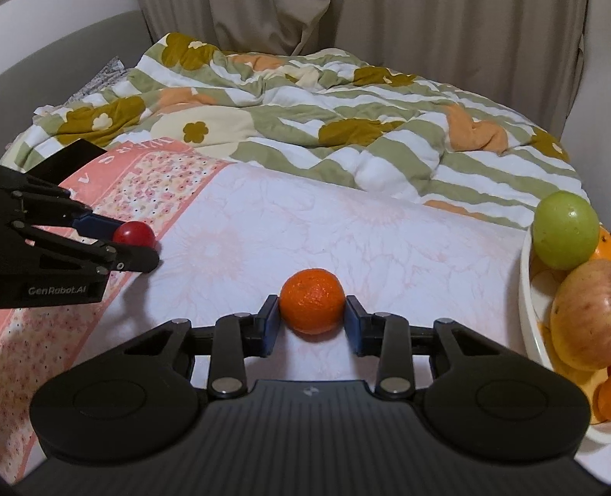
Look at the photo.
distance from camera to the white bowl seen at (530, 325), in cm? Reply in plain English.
Looking through the camera, the white bowl seen at (530, 325) is about 11.9 centimeters away.

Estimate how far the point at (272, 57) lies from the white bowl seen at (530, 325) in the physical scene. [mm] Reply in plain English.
The real-world distance between the white bowl seen at (530, 325) and the point at (272, 57) is approximately 1107 millimeters.

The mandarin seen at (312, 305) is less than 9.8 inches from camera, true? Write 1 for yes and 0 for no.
1

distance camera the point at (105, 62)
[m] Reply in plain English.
In this image, the depth of the point at (105, 62) is roughly 0.907 meters.

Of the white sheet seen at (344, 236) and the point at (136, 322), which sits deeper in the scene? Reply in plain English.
Between the white sheet seen at (344, 236) and the point at (136, 322), the object deeper in the scene is the white sheet seen at (344, 236).

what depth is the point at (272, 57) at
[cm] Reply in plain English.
The camera sees the point at (272, 57) at a depth of 89.5 centimeters.

